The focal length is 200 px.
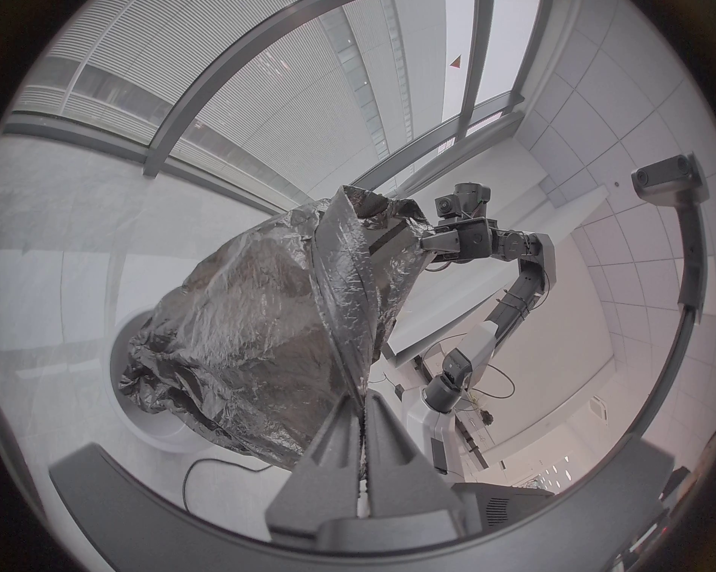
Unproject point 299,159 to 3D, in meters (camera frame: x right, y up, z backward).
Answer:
(-0.385, 0.828, -1.115)

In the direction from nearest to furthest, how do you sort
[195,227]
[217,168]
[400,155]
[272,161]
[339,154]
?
[195,227] → [217,168] → [272,161] → [339,154] → [400,155]

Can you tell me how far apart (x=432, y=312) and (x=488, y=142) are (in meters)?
1.95

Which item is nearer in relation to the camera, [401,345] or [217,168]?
[217,168]

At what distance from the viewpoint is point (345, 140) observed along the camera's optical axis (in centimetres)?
115.4

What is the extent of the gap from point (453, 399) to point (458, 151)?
2.24m

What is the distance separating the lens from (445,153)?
5.581 feet

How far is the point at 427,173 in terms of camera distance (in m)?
1.81

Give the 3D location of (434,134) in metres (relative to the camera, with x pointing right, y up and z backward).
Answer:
(0.718, 1.433, -1.480)

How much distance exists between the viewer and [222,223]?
80.8 centimetres

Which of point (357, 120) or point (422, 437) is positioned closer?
point (422, 437)

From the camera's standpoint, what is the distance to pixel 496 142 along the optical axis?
1653 mm

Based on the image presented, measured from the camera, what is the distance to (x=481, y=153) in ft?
5.79

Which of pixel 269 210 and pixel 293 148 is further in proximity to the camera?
pixel 269 210

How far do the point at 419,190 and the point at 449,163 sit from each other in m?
0.44

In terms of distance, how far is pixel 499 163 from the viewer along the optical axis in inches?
68.81

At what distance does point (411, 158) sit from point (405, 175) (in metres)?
0.29

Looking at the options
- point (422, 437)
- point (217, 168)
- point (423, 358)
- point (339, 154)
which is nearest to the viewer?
point (422, 437)

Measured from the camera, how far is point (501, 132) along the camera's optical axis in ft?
4.91

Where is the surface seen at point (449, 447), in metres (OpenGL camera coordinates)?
(0.196, -0.345, -0.319)

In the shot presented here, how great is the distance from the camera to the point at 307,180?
134.1cm

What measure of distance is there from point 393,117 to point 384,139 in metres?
0.21

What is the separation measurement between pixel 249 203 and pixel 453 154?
196.6 cm
